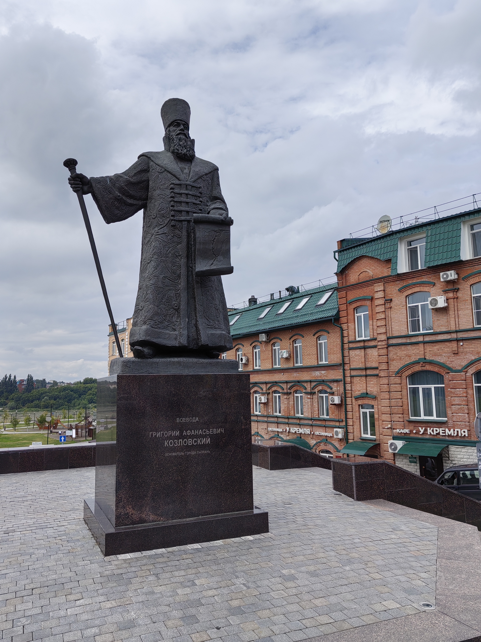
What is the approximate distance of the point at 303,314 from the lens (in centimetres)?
2533

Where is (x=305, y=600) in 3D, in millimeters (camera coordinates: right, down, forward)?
(535, 2296, 3734)

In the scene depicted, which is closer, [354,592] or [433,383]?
[354,592]

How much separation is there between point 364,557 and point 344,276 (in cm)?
1877

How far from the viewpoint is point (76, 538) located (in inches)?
213

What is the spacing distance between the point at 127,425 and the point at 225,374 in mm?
1314

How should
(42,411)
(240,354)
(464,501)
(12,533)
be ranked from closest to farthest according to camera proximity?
(12,533) < (464,501) < (240,354) < (42,411)

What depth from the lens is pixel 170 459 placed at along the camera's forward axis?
16.9 feet

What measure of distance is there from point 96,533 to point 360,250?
1921cm

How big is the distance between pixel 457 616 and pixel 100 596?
9.30 ft

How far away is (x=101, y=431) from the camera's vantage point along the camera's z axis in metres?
5.81

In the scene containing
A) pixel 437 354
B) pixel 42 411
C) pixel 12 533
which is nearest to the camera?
pixel 12 533

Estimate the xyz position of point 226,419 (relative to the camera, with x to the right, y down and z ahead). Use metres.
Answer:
(-0.18, 1.20, 5.55)

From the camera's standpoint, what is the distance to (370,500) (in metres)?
7.91

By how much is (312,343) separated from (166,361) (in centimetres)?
1947

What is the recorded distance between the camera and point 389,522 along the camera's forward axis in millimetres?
6391

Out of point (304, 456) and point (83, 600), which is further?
point (304, 456)

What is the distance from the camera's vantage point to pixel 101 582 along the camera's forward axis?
406 cm

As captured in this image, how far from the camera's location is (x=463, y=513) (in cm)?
959

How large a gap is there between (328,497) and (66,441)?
2331 cm

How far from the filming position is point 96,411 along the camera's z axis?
6215 mm

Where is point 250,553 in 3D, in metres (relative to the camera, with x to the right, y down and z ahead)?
(0.11, 2.46, 4.83)

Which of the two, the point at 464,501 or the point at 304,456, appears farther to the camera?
the point at 304,456
